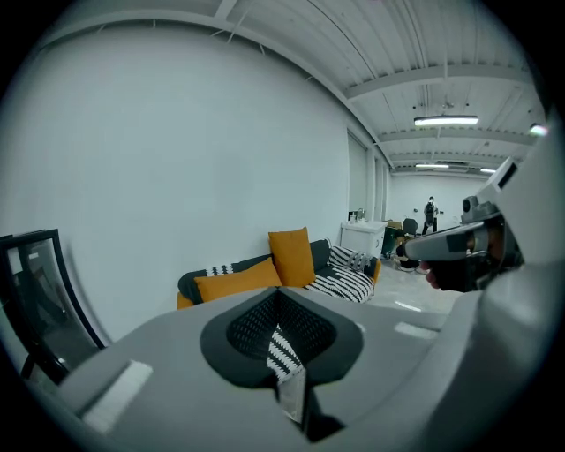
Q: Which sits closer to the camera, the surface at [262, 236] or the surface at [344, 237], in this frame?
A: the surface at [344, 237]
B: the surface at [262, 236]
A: B
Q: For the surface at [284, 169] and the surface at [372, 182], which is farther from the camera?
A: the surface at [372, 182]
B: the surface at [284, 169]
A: A
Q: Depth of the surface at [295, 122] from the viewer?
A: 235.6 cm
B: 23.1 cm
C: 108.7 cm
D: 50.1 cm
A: C
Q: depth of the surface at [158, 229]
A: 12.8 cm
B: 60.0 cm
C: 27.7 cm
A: B
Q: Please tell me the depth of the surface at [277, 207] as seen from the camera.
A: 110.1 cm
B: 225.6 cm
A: A
